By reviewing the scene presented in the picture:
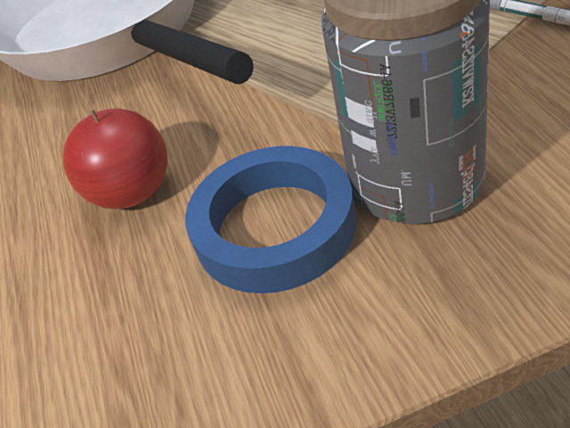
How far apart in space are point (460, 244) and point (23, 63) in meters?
0.419

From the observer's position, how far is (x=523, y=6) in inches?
21.09

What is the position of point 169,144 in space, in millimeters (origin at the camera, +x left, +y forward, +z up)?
(91, 521, 55)

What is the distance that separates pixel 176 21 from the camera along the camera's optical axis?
620 mm

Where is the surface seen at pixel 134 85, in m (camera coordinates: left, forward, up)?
(0.134, 0.591, 0.115)

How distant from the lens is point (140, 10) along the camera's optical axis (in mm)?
676

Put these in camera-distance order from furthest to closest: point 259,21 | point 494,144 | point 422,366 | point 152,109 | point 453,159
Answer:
point 259,21 → point 152,109 → point 494,144 → point 453,159 → point 422,366

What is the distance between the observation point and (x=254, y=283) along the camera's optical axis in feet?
1.290

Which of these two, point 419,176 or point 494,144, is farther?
point 494,144

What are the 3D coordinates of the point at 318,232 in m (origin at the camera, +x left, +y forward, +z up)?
(-0.020, 0.392, -0.011)

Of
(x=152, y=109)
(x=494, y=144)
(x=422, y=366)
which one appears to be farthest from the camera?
(x=152, y=109)

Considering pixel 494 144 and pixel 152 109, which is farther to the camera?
pixel 152 109

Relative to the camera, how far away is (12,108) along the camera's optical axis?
1.983 feet

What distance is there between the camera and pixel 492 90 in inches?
19.26

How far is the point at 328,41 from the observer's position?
34.8 cm

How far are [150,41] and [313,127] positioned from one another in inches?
6.26

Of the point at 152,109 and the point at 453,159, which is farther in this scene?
the point at 152,109

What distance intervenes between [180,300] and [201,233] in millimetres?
43

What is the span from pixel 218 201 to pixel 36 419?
17.0cm

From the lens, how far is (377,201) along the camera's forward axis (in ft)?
1.326

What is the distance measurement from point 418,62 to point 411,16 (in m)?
0.024

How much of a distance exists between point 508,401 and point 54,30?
37.51 inches

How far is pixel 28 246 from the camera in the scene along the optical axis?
18.47 inches
